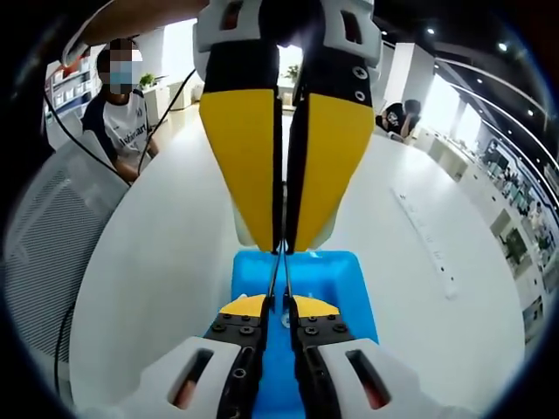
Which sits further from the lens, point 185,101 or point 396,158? Point 185,101
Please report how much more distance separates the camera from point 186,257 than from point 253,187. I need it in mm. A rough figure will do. Approximately 156 mm
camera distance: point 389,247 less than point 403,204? Yes
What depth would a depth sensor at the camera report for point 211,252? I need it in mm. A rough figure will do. Approximately 217 mm
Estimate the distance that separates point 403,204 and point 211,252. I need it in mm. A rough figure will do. Approximately 394 mm
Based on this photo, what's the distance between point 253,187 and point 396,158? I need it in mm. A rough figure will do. Approximately 700 mm
